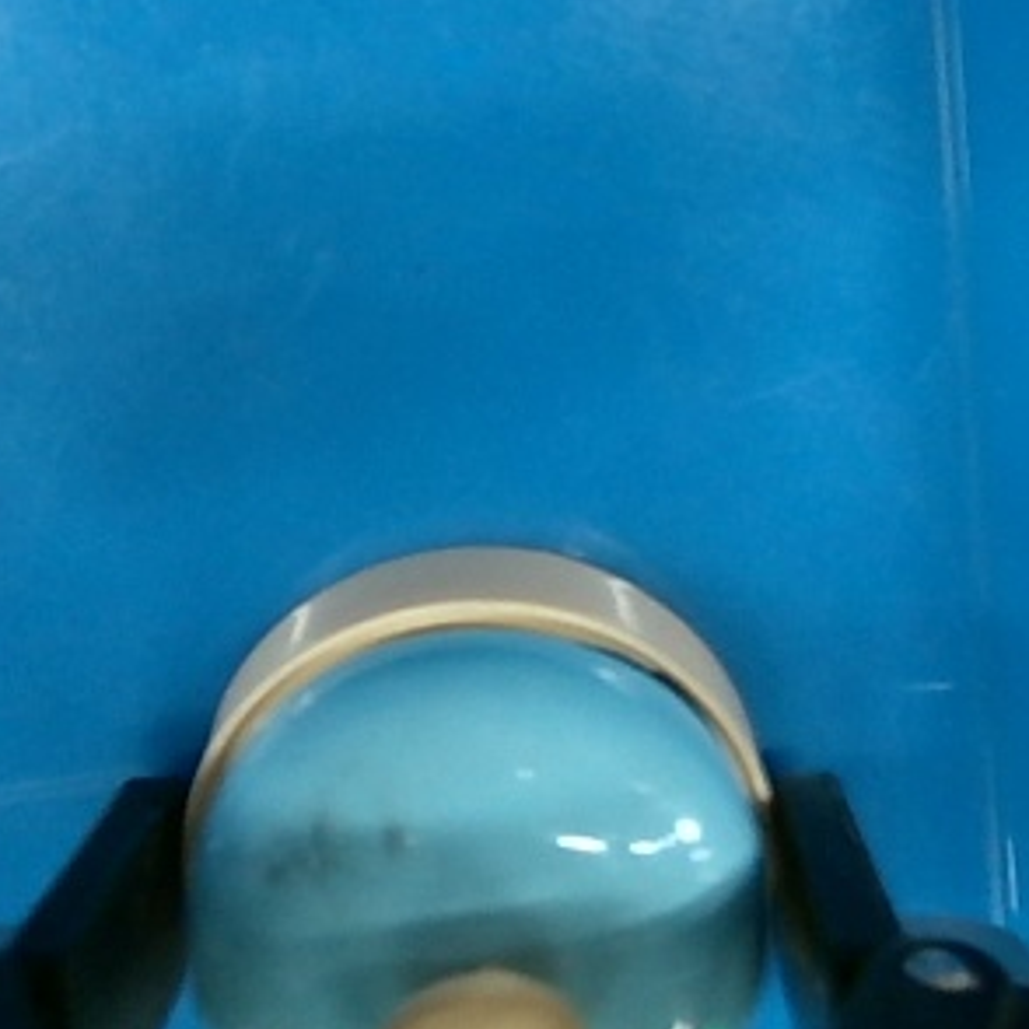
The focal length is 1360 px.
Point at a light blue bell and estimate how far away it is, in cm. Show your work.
Position in the image: (484, 838)
Edges: (187, 857), (771, 857)
Apparent size = 771 - 187 = 584 px
True size ≈ 5.9 cm
Depth = focal length * true size / apparent size = 1360 * 5.9 / 584 = 13.7 cm
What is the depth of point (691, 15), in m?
0.13
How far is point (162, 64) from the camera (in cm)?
13.4
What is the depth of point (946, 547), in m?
0.15
